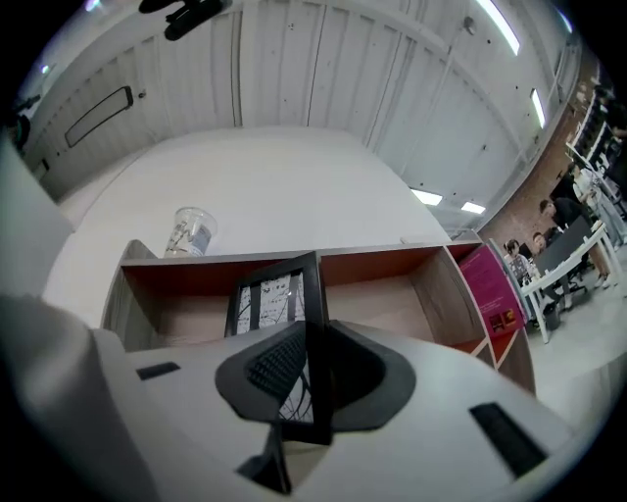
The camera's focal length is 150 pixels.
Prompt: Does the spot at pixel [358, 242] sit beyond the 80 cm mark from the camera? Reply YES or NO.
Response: NO.

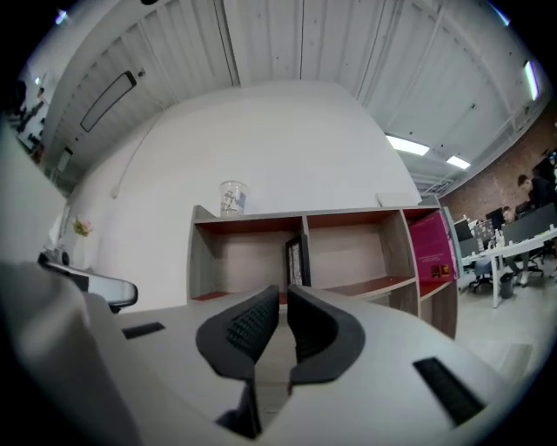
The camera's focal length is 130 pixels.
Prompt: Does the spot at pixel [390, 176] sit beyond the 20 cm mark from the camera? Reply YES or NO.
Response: YES.

